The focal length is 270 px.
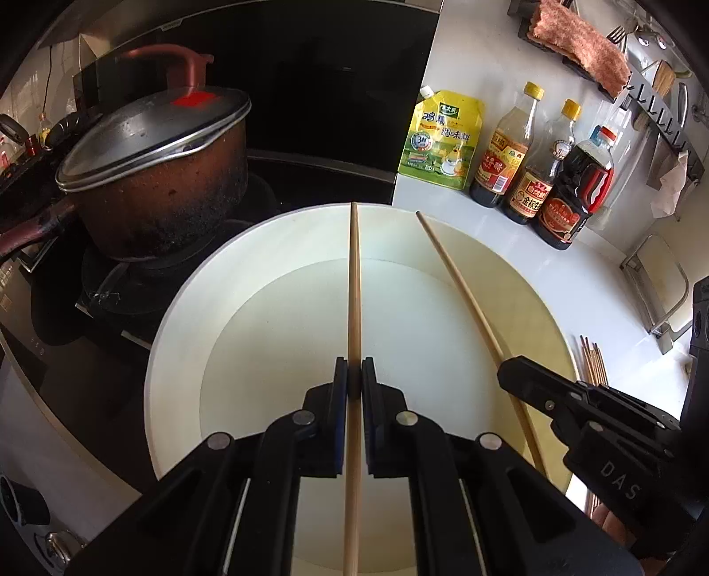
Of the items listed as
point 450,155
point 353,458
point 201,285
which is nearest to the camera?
point 353,458

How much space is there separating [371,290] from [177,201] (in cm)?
17.6

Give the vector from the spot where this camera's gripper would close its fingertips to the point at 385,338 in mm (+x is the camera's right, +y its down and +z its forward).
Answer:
(25, -2, 82)

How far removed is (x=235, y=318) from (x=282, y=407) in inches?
3.19

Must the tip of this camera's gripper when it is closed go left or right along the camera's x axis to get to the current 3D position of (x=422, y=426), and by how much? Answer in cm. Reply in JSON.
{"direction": "right", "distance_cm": 2.0}

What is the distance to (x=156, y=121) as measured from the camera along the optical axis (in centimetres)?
12.1

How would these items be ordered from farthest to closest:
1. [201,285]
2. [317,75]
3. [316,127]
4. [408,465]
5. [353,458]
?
[316,127]
[317,75]
[201,285]
[353,458]
[408,465]

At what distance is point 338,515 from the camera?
0.426ft

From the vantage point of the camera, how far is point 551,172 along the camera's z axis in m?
0.336

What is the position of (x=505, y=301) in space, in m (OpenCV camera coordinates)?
(0.139, 0.004, 0.222)

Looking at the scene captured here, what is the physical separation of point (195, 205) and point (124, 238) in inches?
2.61

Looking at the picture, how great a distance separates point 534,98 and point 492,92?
8.4cm

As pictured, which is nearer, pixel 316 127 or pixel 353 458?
pixel 353 458

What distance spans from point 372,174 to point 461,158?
0.166 meters

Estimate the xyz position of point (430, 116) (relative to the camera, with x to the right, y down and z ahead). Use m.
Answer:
(0.130, -0.304, 0.371)

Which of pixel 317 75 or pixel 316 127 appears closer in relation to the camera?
pixel 317 75

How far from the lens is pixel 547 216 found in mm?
392

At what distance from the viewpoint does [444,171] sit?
42.1 cm

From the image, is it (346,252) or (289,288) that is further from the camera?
(346,252)

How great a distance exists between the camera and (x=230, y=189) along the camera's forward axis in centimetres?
20.2

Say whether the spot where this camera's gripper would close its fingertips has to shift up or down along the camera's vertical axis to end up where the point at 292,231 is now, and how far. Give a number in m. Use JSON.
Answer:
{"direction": "up", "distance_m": 0.087}

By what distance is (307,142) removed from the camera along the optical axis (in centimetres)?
39.5

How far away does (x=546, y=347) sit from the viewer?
0.185 m

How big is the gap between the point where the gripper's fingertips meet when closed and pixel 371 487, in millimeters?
90

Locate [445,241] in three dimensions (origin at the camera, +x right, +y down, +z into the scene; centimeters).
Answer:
(8.3, -5.0, 23.2)

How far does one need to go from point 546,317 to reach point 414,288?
0.124 m

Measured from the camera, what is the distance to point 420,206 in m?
0.386
